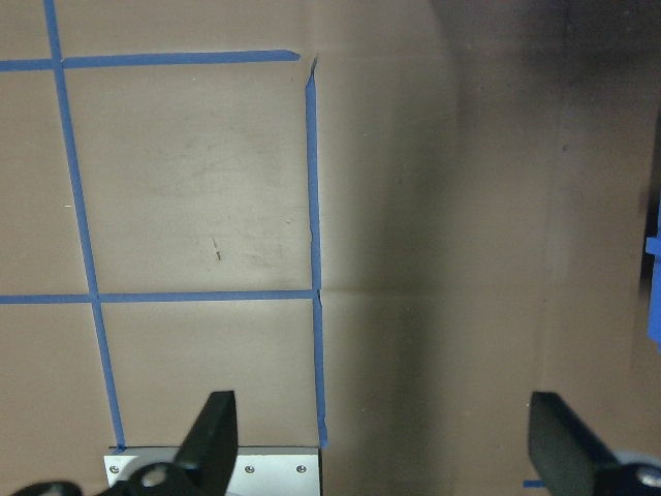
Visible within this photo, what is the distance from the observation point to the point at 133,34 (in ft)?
1.455

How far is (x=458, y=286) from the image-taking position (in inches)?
19.60

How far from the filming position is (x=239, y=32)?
1.444 feet

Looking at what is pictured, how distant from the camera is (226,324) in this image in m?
0.517

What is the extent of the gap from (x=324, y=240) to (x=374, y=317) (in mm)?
100

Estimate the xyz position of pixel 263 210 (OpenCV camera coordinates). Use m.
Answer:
(-0.072, -0.039, 0.483)

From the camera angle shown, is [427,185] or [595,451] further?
[427,185]

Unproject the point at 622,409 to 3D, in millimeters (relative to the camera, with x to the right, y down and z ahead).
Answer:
(320, 179, 530)

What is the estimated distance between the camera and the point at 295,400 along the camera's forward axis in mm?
539

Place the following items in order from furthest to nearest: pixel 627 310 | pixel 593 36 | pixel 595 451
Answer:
pixel 627 310
pixel 593 36
pixel 595 451

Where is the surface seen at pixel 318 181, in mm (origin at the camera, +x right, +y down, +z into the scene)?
(-16, -67, 474)

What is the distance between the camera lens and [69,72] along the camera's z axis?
0.454 metres

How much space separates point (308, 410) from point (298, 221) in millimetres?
219

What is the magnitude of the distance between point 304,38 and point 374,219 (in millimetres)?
182

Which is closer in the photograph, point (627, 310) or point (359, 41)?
point (359, 41)

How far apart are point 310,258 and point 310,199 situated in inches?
2.42

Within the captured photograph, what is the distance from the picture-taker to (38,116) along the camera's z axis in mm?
465

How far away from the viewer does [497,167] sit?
465 millimetres

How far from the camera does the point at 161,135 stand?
1.531 ft

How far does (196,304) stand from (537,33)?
0.426 meters

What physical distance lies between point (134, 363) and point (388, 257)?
1.002ft

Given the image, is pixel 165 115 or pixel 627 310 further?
pixel 627 310

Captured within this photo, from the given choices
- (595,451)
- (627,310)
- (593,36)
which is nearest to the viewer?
(595,451)
